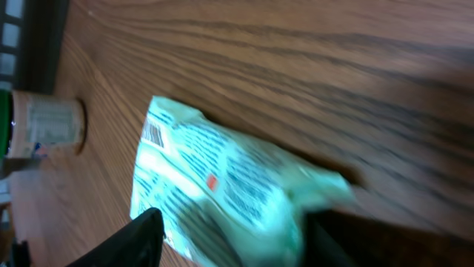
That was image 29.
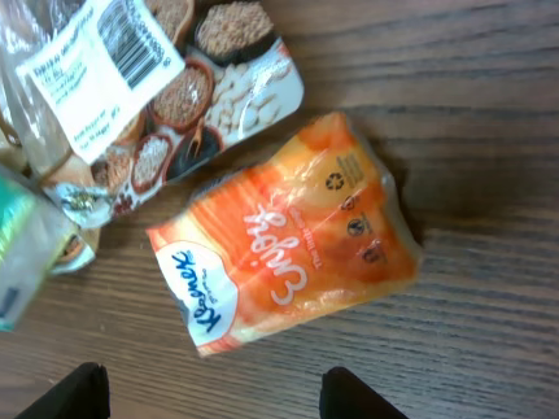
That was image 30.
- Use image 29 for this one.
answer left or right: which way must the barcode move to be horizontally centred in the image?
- right
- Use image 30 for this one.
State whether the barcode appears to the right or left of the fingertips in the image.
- left
